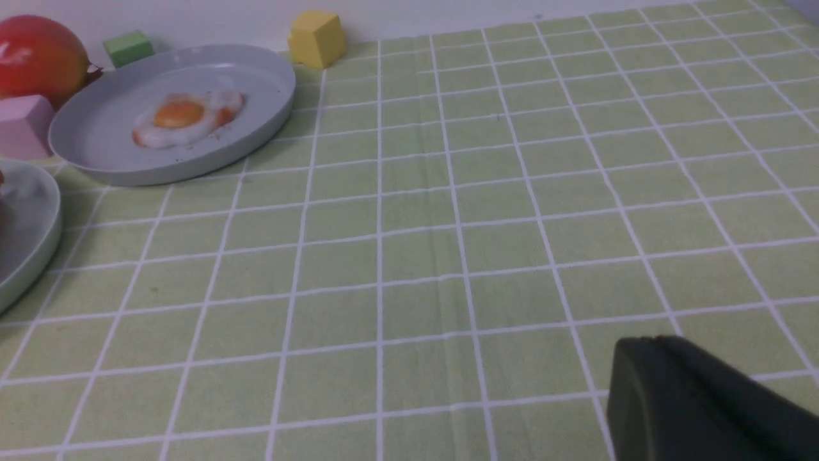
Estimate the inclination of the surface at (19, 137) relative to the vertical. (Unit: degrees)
1
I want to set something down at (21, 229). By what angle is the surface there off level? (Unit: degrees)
2
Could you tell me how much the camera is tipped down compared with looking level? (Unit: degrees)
42
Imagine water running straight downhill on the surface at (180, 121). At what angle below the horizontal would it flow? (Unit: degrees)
8
